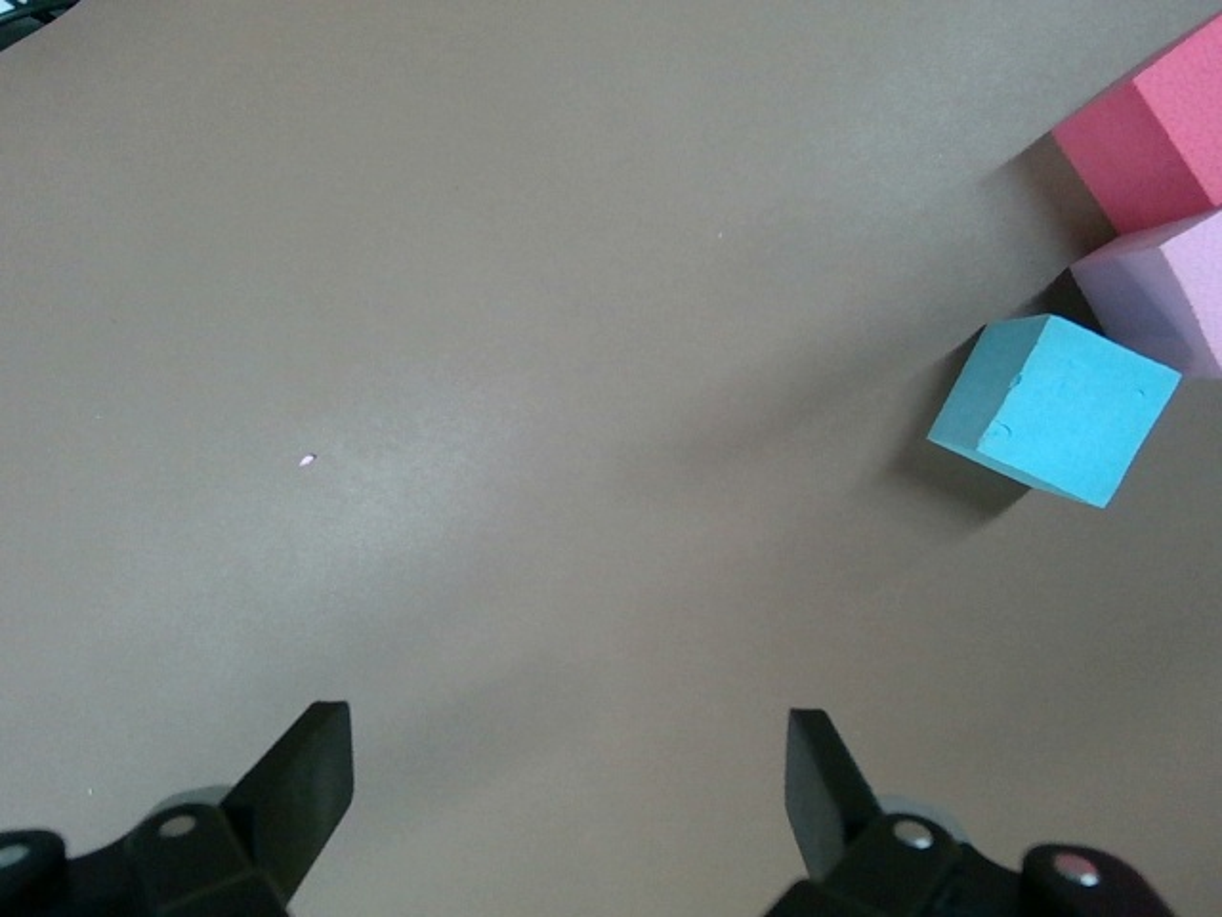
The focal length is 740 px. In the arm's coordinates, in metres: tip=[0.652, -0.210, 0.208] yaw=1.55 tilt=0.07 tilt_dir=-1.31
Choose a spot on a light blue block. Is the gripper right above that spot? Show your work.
Light blue block: pixel (1054, 405)
Where the gripper would land: (623, 544)
Gap right in the picture ≈ 0.180 m
Gap up in the picture ≈ 0.069 m
Picture right, in the arm's axes = (cos(yaw), sin(yaw)) = (cos(1.55), sin(1.55)) = (0.021, 1.000)
Picture up, in the arm's axes = (-sin(yaw), cos(yaw)) = (-1.000, 0.021)
Move = gap right × picture right + gap up × picture up = 0.180 × (0.021, 1.000) + 0.069 × (-1.000, 0.021) = (-0.065, 0.181) m
New position = tip + move = (0.652, -0.210) + (-0.065, 0.181) = (0.587, -0.029) m
Distance to move = √((-0.065)² + 0.181²) = 0.192 m
Lined up (within 0.02 m)? 0.192 ≥ 0.02, so no
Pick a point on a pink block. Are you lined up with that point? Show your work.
Pink block: pixel (1142, 144)
Where the gripper would land: (623, 544)
Gap right in the picture ≈ 0.215 m
Gap up in the picture ≈ 0.173 m
Picture right, in the arm's axes = (cos(yaw), sin(yaw)) = (cos(1.55), sin(1.55)) = (0.021, 1.000)
Picture up, in the arm's axes = (-sin(yaw), cos(yaw)) = (-1.000, 0.021)
Move = gap right × picture right + gap up × picture up = 0.215 × (0.021, 1.000) + 0.173 × (-1.000, 0.021) = (-0.168, 0.219) m
New position = tip + move = (0.652, -0.210) + (-0.168, 0.219) = (0.484, 0.009) m
Distance to move = √((-0.168)² + 0.219²) = 0.276 m
Lined up (within 0.02 m)? 0.276 ≥ 0.02, so no
